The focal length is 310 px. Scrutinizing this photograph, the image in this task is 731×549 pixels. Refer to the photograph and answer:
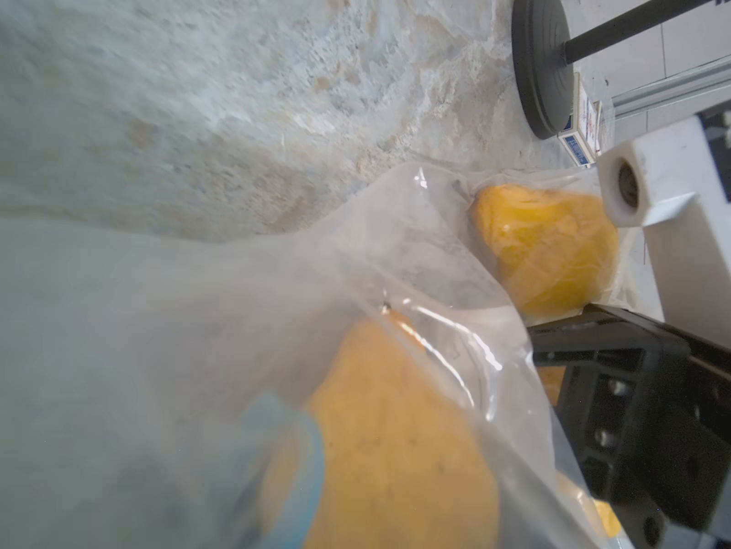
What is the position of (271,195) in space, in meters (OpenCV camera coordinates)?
(-0.030, -0.023, 0.102)

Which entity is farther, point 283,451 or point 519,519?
point 283,451

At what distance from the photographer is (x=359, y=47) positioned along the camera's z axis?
12.8cm

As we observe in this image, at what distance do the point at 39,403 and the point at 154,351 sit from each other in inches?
0.83

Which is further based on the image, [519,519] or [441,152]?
[441,152]

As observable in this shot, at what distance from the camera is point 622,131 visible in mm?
579

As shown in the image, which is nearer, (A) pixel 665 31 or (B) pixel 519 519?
(B) pixel 519 519

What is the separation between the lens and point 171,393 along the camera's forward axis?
0.082 meters

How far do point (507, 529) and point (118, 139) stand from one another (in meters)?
0.121

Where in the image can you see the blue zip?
[307,456]

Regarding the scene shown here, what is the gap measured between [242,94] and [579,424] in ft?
0.586

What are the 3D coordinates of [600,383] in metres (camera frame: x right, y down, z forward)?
(0.103, 0.045, 0.126)

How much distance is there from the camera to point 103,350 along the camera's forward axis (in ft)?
0.241

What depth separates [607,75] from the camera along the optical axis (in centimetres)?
52.8

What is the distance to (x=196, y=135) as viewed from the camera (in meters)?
0.088

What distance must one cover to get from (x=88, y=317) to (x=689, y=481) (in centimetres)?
18.2

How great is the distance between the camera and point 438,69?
0.545 feet

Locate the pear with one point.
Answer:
(384, 451)

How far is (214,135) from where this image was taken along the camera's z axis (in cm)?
9.1
